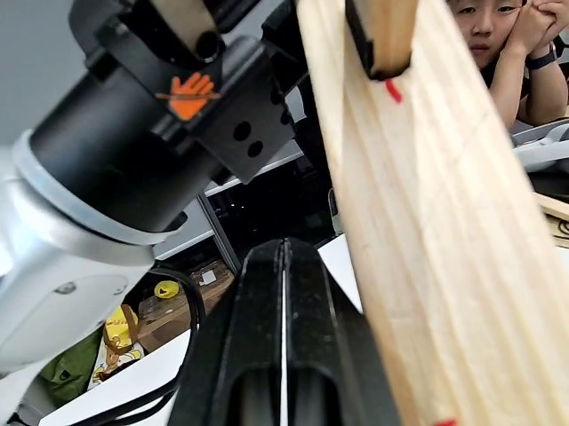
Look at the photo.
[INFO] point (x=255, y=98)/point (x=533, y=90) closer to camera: point (x=255, y=98)
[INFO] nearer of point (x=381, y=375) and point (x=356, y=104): point (x=381, y=375)
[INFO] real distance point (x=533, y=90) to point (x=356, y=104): 0.949m
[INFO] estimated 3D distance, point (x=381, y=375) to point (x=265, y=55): 0.096m
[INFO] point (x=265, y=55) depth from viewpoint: 0.087m
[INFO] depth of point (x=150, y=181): 0.090m
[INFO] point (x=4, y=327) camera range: 0.085m
